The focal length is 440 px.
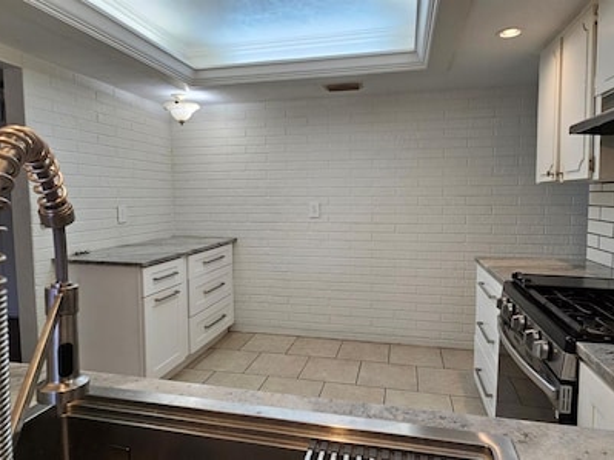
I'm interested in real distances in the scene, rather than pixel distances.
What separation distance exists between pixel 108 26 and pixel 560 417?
2589 mm

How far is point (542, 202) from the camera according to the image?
3.31 metres

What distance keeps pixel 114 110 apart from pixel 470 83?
2674 millimetres

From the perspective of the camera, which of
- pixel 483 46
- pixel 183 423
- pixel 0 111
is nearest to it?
pixel 183 423

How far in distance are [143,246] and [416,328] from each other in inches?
89.9

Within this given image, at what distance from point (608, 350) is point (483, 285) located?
139 cm

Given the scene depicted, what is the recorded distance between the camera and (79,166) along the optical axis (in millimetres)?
2940

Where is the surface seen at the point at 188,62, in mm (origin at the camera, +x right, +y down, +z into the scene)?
(-883, -1248, 3240)

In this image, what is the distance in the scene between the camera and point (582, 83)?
6.54ft

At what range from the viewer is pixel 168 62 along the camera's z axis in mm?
2852

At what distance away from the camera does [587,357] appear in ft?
3.80

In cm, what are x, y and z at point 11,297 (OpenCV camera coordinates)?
(-276, 63, 406)

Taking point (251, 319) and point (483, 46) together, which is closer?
point (483, 46)

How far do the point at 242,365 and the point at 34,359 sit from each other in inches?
105

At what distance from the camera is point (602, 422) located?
3.55 ft

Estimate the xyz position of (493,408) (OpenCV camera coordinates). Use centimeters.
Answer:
(90, 87, 212)

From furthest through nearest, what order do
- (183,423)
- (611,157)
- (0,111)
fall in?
(0,111) > (611,157) > (183,423)

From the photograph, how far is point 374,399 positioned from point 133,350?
4.97ft

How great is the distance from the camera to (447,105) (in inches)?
135

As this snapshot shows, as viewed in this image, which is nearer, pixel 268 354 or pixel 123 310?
pixel 123 310

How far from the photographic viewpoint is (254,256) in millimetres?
3938

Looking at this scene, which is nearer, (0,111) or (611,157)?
(611,157)

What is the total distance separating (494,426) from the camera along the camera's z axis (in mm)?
768
